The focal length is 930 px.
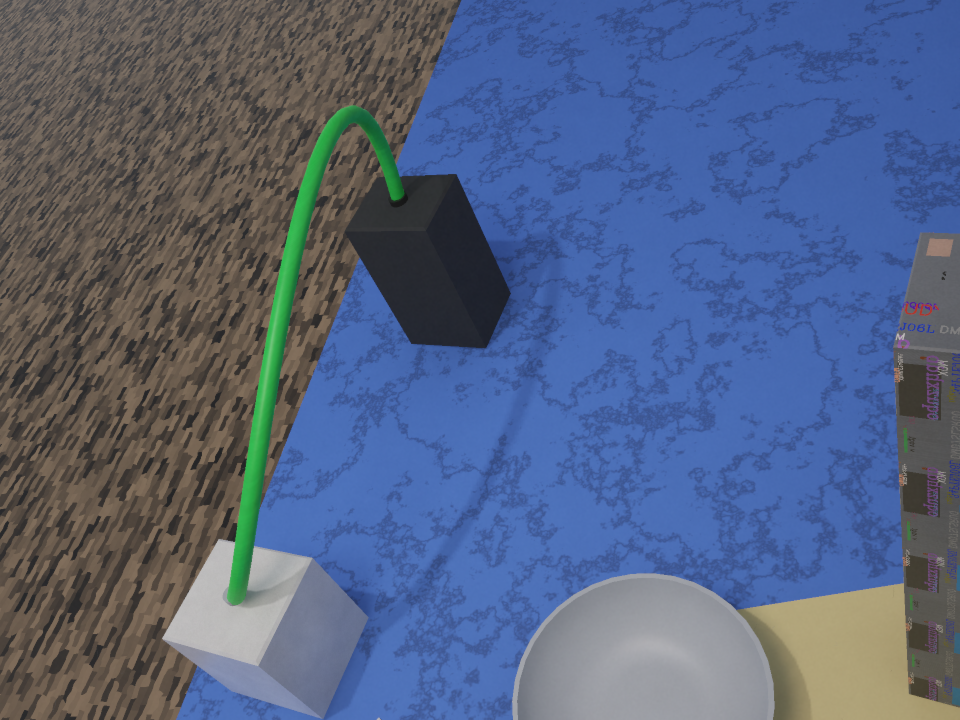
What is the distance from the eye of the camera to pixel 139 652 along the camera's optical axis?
1774 mm

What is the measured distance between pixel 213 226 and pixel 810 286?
7.426 ft

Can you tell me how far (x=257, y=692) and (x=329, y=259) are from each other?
1.85 m

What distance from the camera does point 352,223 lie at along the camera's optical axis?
73.0cm

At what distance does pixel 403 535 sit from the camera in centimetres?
69.2

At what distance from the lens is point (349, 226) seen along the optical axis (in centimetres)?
72.9

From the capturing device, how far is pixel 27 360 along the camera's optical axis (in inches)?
101.52

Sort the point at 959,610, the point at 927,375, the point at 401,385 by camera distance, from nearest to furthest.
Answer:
the point at 927,375
the point at 959,610
the point at 401,385

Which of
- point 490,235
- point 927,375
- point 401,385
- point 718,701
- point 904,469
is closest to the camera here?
point 927,375

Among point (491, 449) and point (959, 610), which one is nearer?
point (959, 610)

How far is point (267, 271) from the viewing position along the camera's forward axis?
96.81 inches

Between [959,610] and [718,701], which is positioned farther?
[718,701]

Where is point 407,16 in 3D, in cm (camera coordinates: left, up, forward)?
(24.6, 116.7, 316.4)

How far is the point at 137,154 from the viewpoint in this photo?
10.456 ft

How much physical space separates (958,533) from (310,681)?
402 millimetres

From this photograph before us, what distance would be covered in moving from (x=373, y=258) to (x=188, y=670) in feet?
4.09

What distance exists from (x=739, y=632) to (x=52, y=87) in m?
4.08

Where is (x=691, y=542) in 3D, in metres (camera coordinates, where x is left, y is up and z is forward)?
(-0.138, -0.119, 0.608)

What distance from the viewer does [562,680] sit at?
1.840 ft

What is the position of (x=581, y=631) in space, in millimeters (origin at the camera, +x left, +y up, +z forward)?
(-62, -166, 570)

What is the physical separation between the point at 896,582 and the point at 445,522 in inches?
11.98

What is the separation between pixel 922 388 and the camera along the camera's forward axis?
1.022ft
